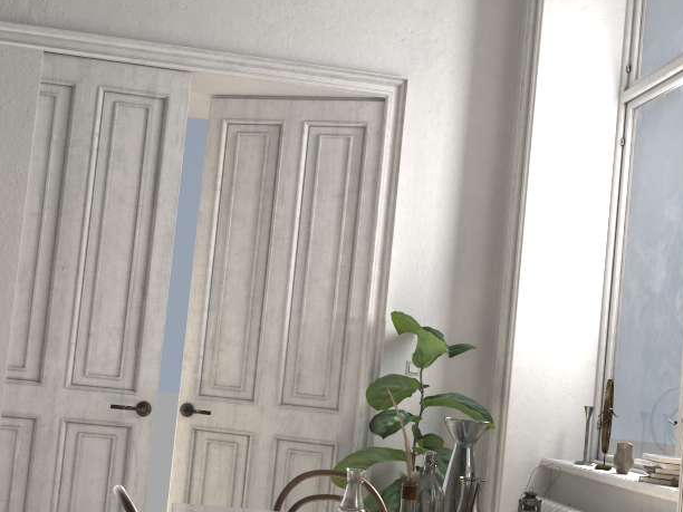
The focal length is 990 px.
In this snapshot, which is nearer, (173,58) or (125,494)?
(125,494)

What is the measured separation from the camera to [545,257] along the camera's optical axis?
17.1 ft

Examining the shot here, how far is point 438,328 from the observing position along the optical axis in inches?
215

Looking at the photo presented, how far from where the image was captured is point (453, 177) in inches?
219

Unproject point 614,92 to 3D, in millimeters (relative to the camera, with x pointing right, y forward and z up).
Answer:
(1446, 5388, 866)

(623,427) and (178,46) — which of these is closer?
(623,427)

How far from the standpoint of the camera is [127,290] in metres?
5.24

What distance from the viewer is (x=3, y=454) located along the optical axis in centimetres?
504

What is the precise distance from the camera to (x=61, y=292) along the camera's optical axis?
5.16m

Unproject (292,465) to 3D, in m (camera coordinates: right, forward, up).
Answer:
(-0.27, 5.40, -1.16)

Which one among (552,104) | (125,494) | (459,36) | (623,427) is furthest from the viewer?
(459,36)

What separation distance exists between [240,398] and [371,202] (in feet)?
4.33

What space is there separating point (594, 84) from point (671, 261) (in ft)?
3.88

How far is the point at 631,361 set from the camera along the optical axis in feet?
16.2

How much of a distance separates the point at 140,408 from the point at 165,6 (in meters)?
2.16

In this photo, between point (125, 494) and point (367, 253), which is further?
point (367, 253)

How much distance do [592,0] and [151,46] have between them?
236 cm

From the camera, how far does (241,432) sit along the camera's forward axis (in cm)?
547

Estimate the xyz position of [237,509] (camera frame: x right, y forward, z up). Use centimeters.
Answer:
(-34, 318, -83)

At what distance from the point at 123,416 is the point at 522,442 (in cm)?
209

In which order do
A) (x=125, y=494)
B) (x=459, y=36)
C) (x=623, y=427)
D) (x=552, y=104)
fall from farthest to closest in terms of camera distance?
(x=459, y=36)
(x=552, y=104)
(x=623, y=427)
(x=125, y=494)

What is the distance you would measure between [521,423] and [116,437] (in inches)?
83.5

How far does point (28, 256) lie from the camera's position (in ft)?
17.0
